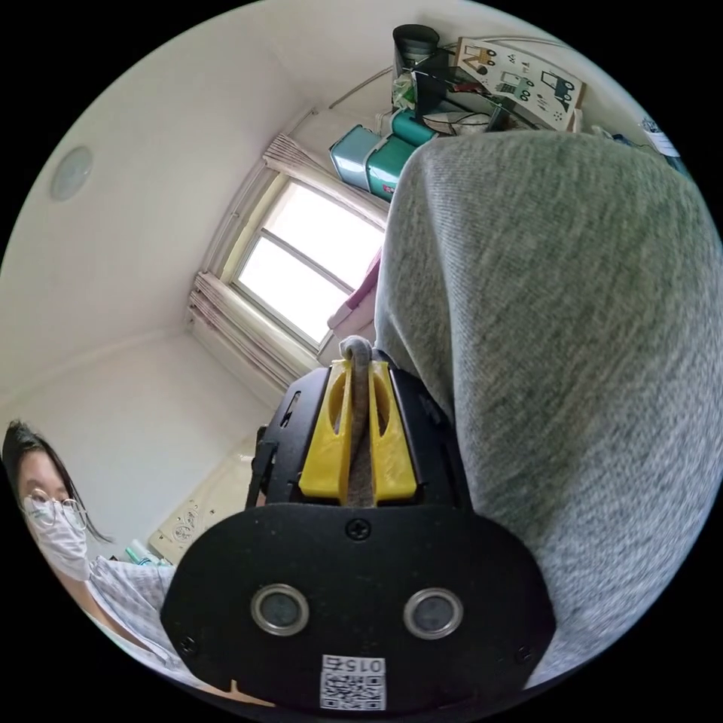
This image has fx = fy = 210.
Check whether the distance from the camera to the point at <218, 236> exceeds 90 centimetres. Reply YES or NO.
YES.
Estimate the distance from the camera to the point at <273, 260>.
249 centimetres.
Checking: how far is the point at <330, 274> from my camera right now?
245 centimetres.
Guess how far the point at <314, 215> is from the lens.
219 centimetres.
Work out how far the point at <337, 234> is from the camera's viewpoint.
225 centimetres.
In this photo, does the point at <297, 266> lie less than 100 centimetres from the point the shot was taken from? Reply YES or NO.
NO.
